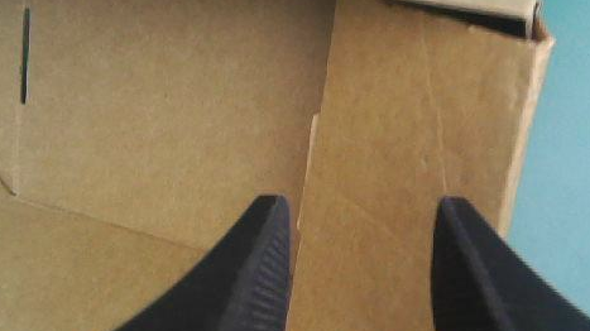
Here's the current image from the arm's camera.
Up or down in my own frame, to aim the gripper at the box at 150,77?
down
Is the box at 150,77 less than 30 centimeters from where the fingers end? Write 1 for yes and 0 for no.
1
